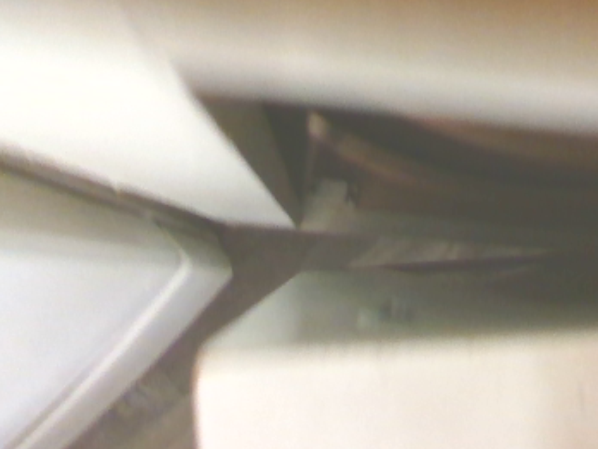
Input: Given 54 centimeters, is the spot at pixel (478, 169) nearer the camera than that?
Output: Nope.
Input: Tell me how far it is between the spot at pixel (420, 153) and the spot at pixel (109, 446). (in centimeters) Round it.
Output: Approximately 38 centimeters.
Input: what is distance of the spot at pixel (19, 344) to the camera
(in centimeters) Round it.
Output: Approximately 42 centimeters.
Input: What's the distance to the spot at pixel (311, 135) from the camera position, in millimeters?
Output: Approximately 786 millimeters.
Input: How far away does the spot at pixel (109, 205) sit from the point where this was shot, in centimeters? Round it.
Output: Approximately 51 centimeters.
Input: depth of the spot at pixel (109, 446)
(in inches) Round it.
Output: Approximately 37 inches.
